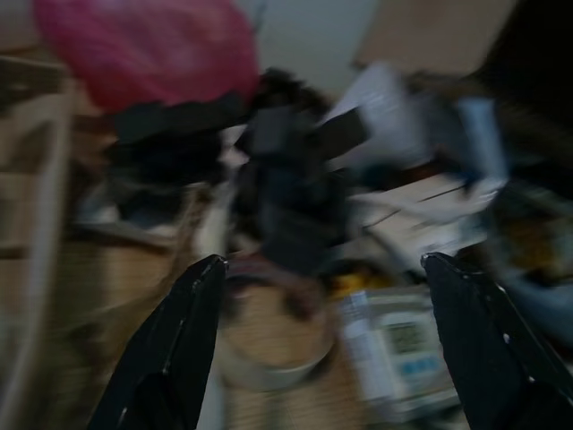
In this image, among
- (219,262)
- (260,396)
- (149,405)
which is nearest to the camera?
(149,405)

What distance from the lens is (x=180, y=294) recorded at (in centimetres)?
8.2

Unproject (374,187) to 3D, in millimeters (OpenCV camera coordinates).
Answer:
(68, -22, 294)

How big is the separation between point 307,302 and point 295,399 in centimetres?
6.6

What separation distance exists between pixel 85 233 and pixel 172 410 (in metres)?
0.193

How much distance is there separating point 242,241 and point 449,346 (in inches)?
6.20

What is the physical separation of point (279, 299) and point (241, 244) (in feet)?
0.156

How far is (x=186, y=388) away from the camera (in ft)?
0.239

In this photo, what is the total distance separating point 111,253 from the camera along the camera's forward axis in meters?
0.223

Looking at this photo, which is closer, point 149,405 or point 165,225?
point 149,405

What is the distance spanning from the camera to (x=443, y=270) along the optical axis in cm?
9.6

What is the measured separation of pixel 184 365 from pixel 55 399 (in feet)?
0.418

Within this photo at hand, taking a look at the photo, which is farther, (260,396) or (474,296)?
(260,396)

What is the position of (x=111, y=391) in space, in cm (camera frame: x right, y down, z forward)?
(-3.0, 3.0, 6.1)

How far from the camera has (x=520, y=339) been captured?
0.068m

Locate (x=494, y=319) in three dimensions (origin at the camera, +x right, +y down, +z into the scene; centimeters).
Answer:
(4.1, 2.1, 7.3)

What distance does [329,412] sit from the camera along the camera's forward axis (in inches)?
7.75

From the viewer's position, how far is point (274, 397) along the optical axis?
19.5 centimetres

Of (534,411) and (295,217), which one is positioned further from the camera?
(295,217)

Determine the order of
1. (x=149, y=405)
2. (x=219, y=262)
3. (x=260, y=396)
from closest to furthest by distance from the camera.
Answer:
(x=149, y=405) < (x=219, y=262) < (x=260, y=396)

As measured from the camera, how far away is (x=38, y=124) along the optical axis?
27.5cm

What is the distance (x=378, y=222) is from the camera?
0.270 meters

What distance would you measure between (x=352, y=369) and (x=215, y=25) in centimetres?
31.9
